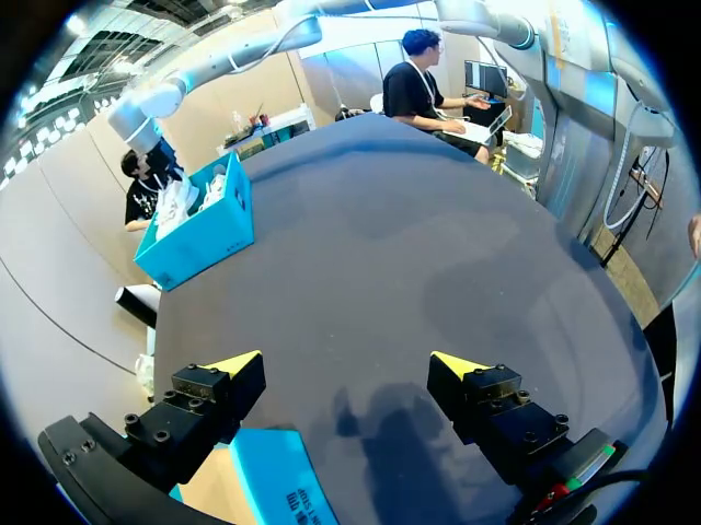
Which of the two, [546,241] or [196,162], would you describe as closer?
[546,241]

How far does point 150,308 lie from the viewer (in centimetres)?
124.1

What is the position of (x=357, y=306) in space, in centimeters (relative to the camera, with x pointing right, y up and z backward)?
(1.5, -6.0, -35.5)

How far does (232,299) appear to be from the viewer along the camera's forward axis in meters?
0.421

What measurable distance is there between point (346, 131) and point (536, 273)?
847 mm

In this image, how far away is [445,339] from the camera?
0.292 metres

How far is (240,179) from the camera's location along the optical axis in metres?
0.601

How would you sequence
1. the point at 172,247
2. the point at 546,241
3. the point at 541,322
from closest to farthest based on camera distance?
the point at 541,322, the point at 546,241, the point at 172,247

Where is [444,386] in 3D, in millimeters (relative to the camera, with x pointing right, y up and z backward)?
(43, -53, -88)

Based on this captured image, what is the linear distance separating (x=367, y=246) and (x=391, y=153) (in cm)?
38.5

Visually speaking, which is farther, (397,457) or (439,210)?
(439,210)

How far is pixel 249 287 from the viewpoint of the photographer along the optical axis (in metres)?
0.430

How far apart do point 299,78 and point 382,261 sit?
2272mm

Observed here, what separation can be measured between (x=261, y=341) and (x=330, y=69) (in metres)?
2.272

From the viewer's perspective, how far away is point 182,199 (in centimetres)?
50.6

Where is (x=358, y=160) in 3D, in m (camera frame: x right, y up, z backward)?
(0.032, 0.326, -0.646)

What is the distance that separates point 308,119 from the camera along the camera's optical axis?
1.538 meters

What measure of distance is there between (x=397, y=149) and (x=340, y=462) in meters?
0.774

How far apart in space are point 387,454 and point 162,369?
47.2 centimetres

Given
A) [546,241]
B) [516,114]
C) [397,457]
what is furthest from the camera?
[516,114]

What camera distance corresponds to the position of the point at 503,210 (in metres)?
0.407

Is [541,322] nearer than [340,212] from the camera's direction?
Yes

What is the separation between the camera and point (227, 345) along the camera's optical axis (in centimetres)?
35.9
